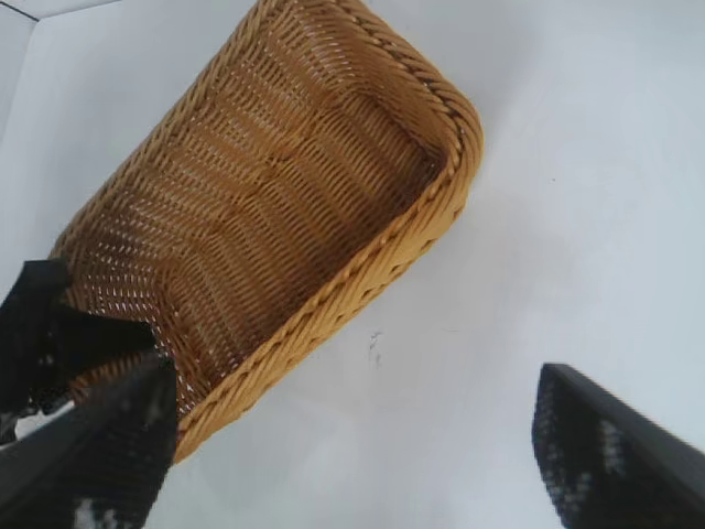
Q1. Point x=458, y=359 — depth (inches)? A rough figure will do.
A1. about 13 in

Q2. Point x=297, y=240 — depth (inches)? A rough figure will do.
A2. about 16 in

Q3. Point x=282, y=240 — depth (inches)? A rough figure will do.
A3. about 16 in

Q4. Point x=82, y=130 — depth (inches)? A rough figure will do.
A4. about 23 in

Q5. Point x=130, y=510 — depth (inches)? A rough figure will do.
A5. about 4 in

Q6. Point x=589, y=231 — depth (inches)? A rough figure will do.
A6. about 12 in

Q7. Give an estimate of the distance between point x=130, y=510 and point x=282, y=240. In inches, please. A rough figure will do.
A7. about 13 in

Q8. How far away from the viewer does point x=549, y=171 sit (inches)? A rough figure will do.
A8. about 13 in

